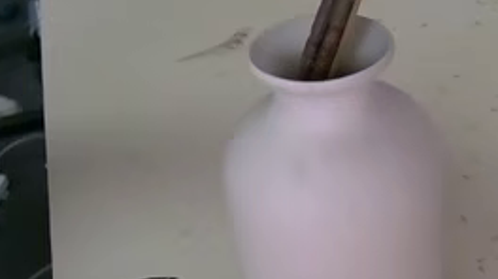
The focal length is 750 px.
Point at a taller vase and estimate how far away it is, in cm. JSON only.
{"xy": [336, 163], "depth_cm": 22.9}
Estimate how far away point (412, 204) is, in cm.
24.4
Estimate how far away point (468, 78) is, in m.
0.472
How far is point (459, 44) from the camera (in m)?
0.506
